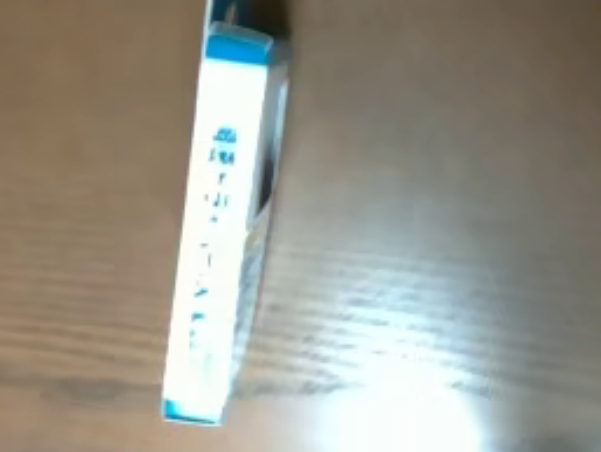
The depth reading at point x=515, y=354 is 32.7 centimetres.
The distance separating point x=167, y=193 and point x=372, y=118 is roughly 9.6 centimetres.
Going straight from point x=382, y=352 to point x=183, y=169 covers 11.6 centimetres.
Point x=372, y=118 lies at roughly 31.4 centimetres from the camera.
